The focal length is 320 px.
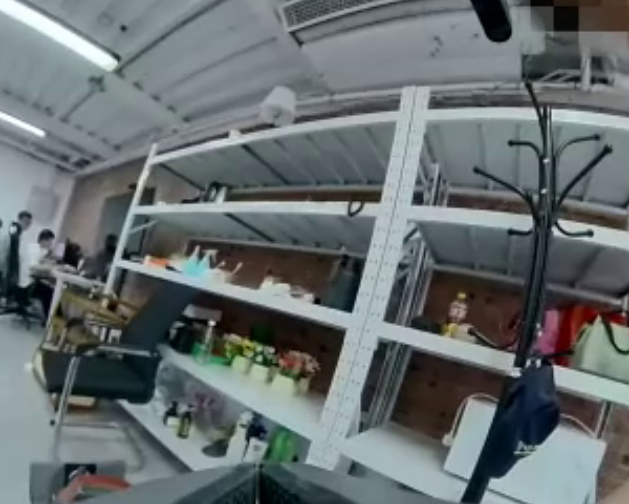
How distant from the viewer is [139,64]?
268.7 centimetres

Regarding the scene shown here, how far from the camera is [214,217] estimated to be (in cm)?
184.0

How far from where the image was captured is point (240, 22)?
2156 mm

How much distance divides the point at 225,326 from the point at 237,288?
90.9cm

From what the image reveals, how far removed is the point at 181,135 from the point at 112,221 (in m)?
1.240

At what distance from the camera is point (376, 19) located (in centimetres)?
169.1

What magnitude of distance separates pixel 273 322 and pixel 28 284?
3.167m

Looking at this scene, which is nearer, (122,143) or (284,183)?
(284,183)

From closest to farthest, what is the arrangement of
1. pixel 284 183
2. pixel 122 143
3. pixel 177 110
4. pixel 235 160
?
pixel 235 160, pixel 284 183, pixel 177 110, pixel 122 143

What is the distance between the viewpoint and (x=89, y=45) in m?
1.884

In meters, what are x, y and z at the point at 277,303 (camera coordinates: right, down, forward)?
(-0.148, 0.210, 1.287)

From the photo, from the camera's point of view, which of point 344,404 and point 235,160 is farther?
point 235,160

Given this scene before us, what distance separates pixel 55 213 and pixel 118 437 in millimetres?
5193

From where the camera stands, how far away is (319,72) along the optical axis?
2116mm

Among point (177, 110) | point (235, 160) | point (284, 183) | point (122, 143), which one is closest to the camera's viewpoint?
point (235, 160)

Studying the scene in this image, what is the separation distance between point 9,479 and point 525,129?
2.451 meters

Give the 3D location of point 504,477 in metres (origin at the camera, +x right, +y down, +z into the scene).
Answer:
(0.614, 0.654, 0.775)

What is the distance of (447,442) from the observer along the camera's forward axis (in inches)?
37.99

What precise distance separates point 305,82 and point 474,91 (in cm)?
147.1

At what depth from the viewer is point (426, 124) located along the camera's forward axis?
4.128ft

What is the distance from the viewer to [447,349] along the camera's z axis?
0.939 meters

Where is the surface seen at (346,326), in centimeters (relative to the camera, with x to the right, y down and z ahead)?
(11.9, 26.1, 111.0)

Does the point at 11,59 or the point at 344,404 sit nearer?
the point at 344,404
